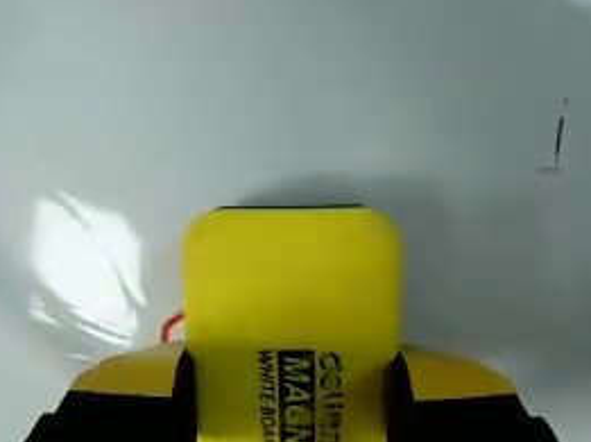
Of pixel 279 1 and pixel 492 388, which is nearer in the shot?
pixel 492 388

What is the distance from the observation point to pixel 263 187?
0.14 metres

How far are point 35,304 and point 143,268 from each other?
0.143 feet

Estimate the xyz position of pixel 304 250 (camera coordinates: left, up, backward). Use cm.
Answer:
(-0.2, -0.6, -10.0)

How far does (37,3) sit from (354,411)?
6.29 inches

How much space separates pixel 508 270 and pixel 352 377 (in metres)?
0.07

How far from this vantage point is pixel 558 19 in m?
0.13

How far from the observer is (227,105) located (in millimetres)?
136

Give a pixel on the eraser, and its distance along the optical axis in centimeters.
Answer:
(288, 386), 10.0 centimeters

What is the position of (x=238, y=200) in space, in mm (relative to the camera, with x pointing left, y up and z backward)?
(16, 6, -138)

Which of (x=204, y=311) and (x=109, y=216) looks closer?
(x=204, y=311)

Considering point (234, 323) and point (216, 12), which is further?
point (216, 12)

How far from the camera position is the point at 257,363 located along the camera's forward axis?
0.10m

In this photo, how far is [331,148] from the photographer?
0.14m

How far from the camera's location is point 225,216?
0.10 metres

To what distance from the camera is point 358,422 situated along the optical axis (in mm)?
100

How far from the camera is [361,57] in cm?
13.4

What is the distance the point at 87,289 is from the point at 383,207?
0.311ft
